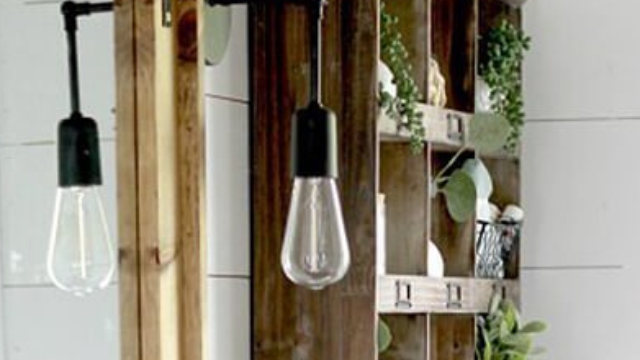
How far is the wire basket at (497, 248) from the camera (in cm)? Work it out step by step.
Endpoints: (499, 221), (499, 281)
Real size ≈ 8.0 cm
Size in pixels = 281 - 221 = 60 px
Focal length ≈ 2290 px
Distance from the camera = focal length * real size / size in pixels = 2290 * 8.0 / 60 = 305.3 cm
